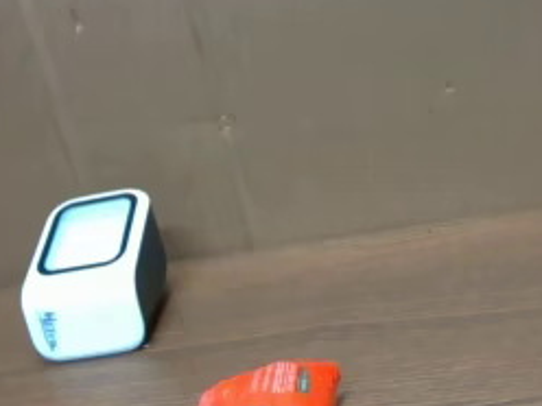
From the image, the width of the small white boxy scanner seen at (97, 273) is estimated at 10.3 centimeters.
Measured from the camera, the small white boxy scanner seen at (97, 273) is 51.5 centimeters away.
